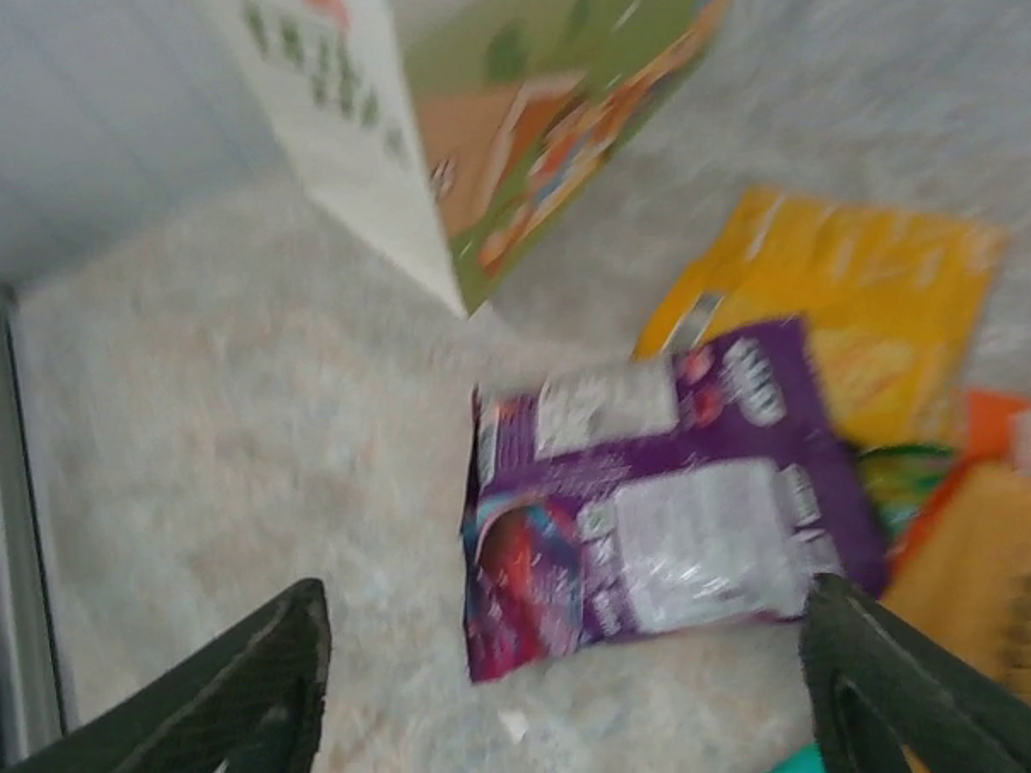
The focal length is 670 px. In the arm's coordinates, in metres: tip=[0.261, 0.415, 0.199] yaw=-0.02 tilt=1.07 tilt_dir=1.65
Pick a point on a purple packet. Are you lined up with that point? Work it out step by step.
Purple packet: pixel (667, 505)
Going straight down, the gripper lands at: (657, 745)
Error right in the image ≈ 0.013 m
Error up in the image ≈ 0.076 m
Image right, in the arm's axes = (cos(yaw), sin(yaw)) = (cos(-0.02), sin(-0.02)) = (1.000, -0.020)
Image up, in the arm's axes = (-sin(yaw), cos(yaw)) = (0.020, 1.000)
Move = error right × image right + error up × image up = 0.013 × (1.000, -0.020) + 0.076 × (0.020, 1.000) = (0.015, 0.076) m
New position = tip + move = (0.261, 0.415) + (0.015, 0.076) = (0.276, 0.491) m
Distance to move = √(0.015² + 0.076²) = 0.077 m
Lined up (within 0.02 m)? 0.077 ≥ 0.02, so no
